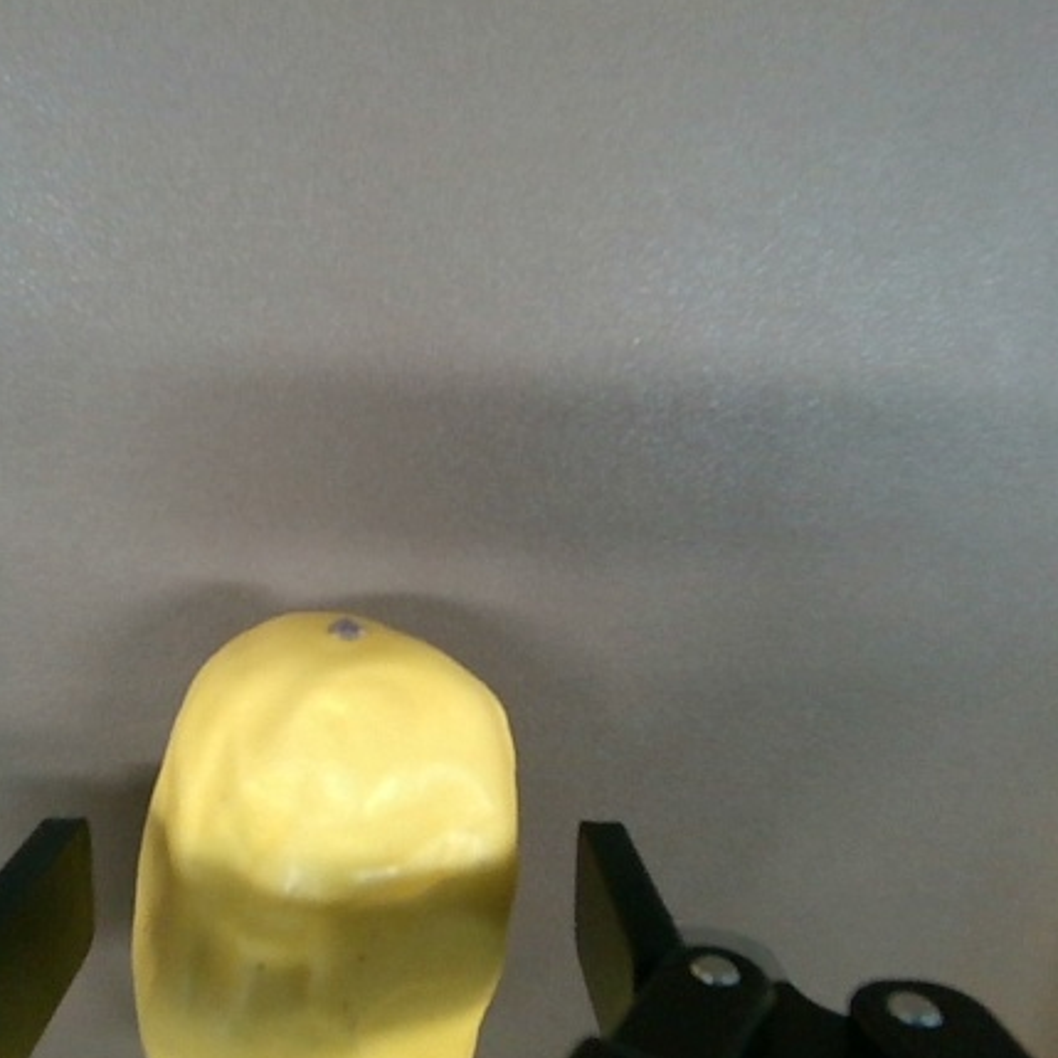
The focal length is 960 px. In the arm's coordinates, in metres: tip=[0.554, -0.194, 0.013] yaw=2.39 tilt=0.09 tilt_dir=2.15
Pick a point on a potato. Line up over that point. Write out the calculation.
Potato: pixel (329, 854)
Going straight down, the gripper lands at: (334, 894)
Offset right in the image ~ -0.001 m
Offset up in the image ~ 0.023 m
Image right, in the arm's axes = (cos(yaw), sin(yaw)) = (cos(2.39), sin(2.39)) = (-0.731, 0.683)
Image up, in the arm's axes = (-sin(yaw), cos(yaw)) = (-0.683, -0.731)
Move = offset right * image right + offset up * image up = -0.001 * (-0.731, 0.683) + 0.023 * (-0.683, -0.731) = (-0.015, -0.017) m
Target = tip + move = (0.554, -0.194) + (-0.015, -0.017) = (0.539, -0.211) m
Length of the move = sqrt((-0.015)**2 + (-0.017)**2) = 0.023 m
Already lined up (within 0.02 m)? 0.023 >= 0.02, so no
